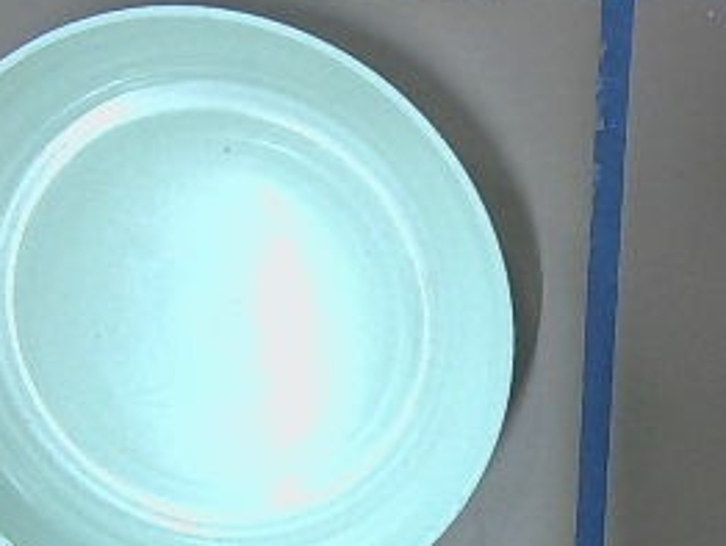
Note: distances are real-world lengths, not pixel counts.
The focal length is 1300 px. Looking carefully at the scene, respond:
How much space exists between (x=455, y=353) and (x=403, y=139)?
2.70 inches

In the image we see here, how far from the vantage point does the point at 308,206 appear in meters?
0.414

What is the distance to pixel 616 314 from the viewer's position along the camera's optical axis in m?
0.410

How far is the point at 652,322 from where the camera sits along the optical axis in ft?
1.340

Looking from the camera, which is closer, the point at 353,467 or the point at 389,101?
the point at 389,101

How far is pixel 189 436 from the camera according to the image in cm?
43.5

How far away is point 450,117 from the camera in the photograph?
0.407 metres

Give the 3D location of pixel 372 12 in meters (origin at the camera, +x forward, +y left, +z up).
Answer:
(0.405, -0.004, 0.079)

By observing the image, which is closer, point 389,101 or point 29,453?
point 389,101

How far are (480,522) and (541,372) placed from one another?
0.057 meters

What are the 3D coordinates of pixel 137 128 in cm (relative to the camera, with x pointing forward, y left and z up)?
(41.6, 6.9, 4.4)

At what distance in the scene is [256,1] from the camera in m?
0.411

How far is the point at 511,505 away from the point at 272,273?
11.0cm

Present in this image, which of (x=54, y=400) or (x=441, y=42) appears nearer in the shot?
(x=441, y=42)

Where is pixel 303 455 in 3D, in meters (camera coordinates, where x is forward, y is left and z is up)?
(0.429, 0.019, -0.060)

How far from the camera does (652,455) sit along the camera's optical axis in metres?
0.417

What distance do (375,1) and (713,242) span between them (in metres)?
0.128

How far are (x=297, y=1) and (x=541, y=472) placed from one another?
0.169 m

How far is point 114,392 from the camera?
0.436 m

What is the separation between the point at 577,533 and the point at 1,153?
22.0 centimetres

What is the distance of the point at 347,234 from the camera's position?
16.25 inches
